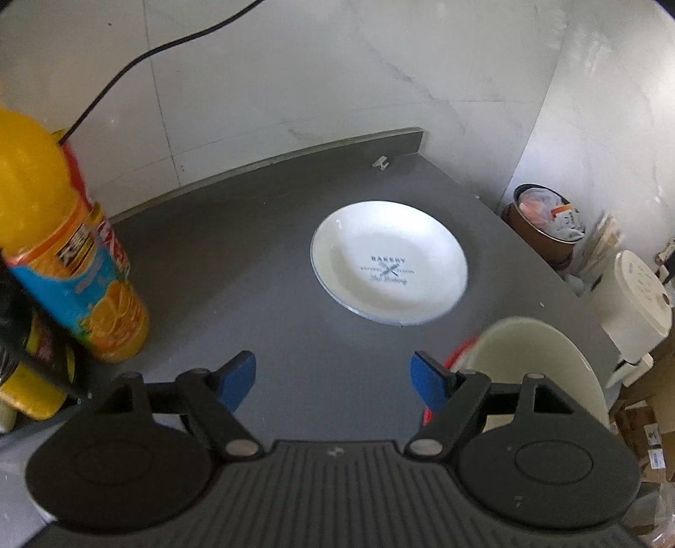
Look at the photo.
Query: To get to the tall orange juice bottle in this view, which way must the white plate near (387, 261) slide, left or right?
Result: Left
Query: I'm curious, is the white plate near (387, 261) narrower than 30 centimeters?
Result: Yes
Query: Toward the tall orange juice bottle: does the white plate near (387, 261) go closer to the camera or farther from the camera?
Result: Closer
